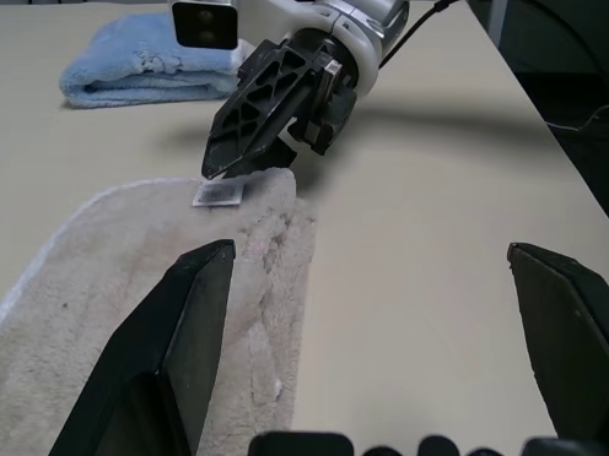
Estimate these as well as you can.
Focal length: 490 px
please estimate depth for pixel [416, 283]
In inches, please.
About 10.1 inches.

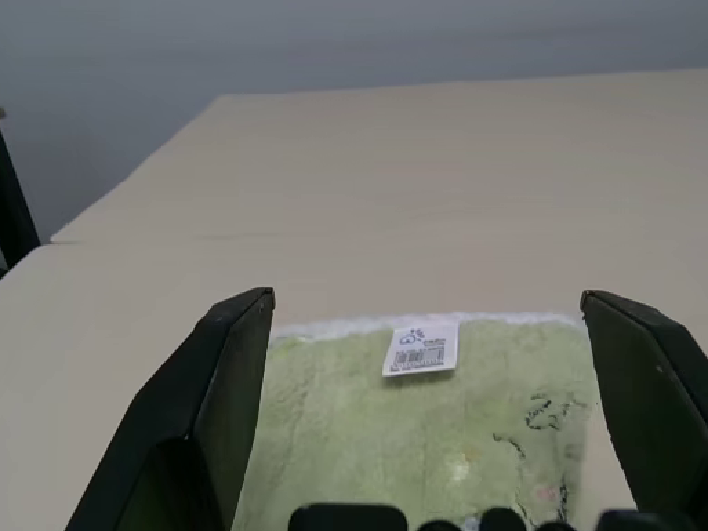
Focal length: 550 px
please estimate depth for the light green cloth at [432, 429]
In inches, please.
About 6.6 inches.

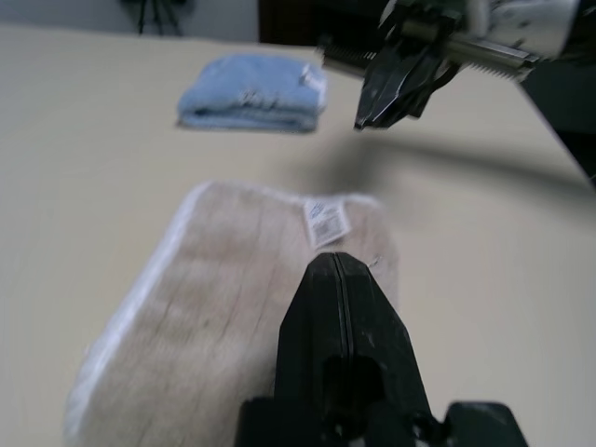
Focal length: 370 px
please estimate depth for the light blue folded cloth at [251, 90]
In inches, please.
About 15.4 inches.

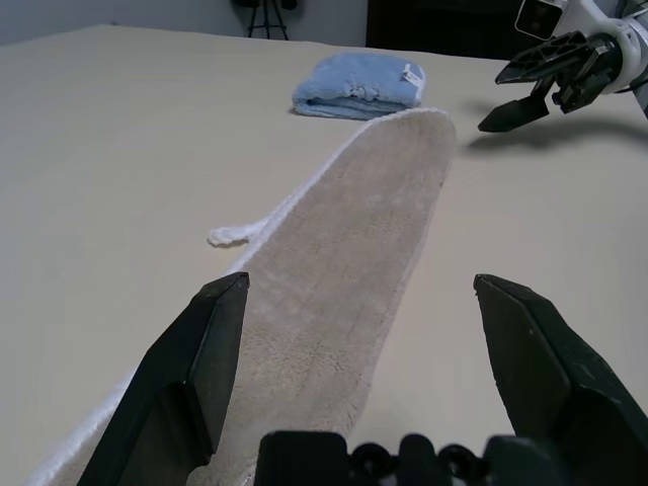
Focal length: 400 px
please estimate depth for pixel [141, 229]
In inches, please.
About 13.1 inches.

